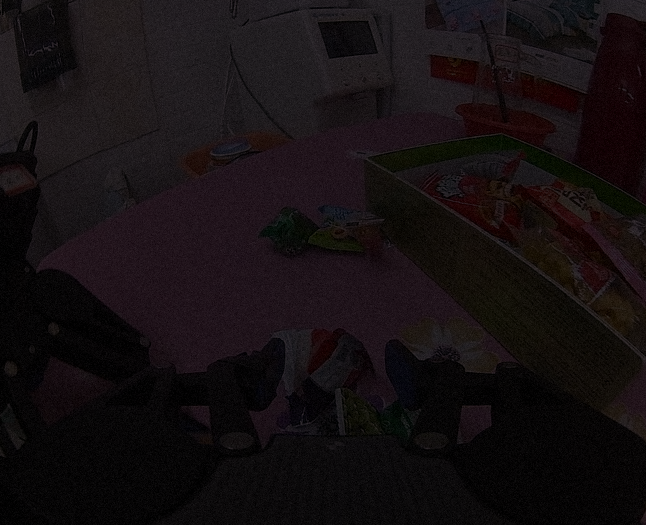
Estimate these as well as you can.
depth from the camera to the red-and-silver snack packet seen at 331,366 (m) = 0.16
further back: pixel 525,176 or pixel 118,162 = pixel 118,162
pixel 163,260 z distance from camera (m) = 0.32
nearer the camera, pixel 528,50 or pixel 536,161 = pixel 536,161
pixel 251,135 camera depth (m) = 0.89
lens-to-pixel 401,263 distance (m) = 0.28
